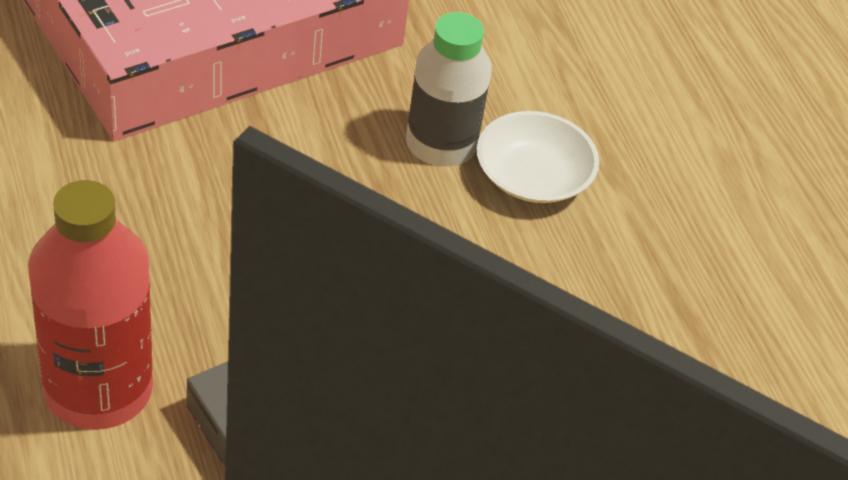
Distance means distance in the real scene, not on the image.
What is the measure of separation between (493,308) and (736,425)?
7.1cm

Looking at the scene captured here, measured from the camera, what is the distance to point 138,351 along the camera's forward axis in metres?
0.880

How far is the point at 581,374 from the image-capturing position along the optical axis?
44.1cm

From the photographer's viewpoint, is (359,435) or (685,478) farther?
(359,435)

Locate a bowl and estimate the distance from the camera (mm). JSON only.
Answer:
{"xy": [537, 156], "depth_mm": 1079}

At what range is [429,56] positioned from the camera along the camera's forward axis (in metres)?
1.021

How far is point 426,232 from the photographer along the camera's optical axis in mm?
442

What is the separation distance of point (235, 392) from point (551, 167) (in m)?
0.557

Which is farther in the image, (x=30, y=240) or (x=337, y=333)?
(x=30, y=240)

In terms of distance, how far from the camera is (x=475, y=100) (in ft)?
3.385

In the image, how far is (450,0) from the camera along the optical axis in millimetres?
1178

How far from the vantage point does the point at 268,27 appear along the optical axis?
1.058 m

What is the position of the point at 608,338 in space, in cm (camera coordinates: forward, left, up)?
(42.6, -4.8, -2.5)

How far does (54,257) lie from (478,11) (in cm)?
44.7

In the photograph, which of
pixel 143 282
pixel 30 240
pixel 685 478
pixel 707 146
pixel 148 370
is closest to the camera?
pixel 685 478

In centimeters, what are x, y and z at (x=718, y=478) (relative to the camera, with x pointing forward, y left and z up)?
(43.7, -7.8, -6.3)

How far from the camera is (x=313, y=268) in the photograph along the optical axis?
47.6 centimetres

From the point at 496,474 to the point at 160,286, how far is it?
522 millimetres
